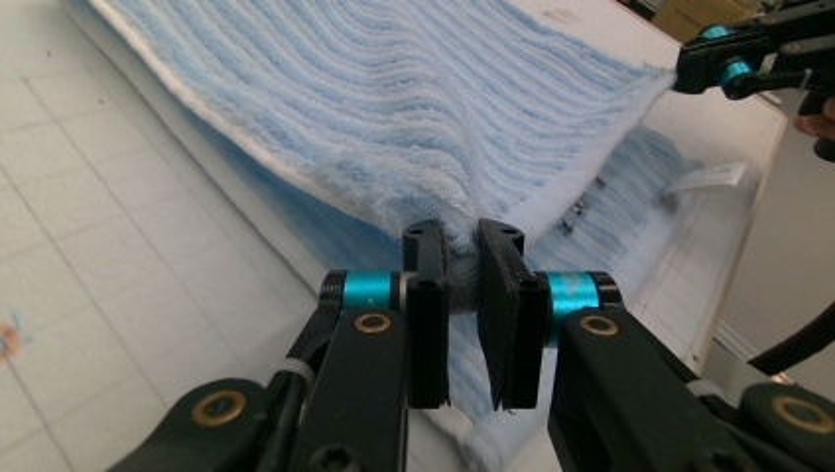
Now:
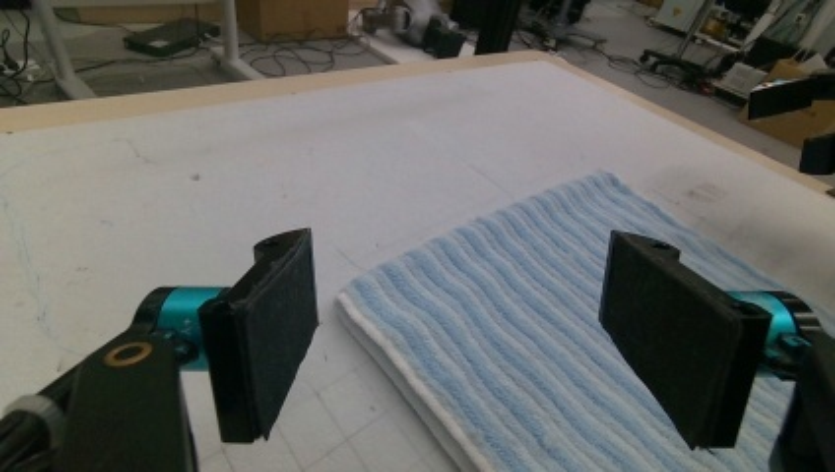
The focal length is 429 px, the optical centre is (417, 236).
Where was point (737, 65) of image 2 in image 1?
out of view
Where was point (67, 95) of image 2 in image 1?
out of view
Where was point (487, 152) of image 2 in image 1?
out of view
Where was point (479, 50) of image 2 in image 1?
out of view
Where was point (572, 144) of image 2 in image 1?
out of view
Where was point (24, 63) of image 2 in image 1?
out of view
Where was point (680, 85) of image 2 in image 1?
out of view
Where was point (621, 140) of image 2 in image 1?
out of view
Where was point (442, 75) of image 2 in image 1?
out of view
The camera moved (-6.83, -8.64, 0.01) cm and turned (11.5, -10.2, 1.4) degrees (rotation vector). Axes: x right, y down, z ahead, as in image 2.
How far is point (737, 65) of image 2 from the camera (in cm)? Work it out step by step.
Match in image 1: out of view, so can't triangulate
Depth ≈ 284.3 cm
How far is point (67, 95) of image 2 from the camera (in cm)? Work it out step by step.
Match in image 1: out of view, so can't triangulate
Depth ≈ 143.4 cm
